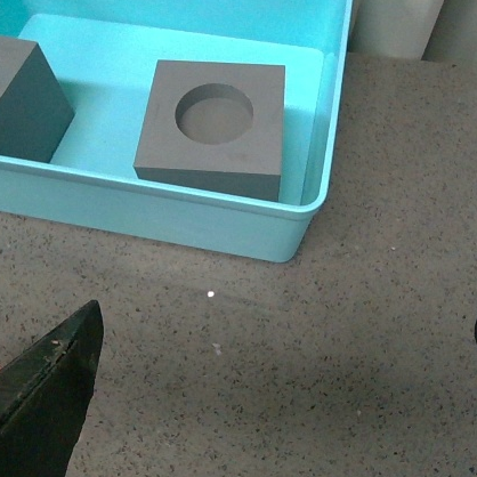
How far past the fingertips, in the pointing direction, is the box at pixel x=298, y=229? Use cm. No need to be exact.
About 15 cm along the axis.
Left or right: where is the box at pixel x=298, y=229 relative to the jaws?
Right.
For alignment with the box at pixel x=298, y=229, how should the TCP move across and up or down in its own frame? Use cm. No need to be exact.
The gripper should go 2 cm to the right and 7 cm down.
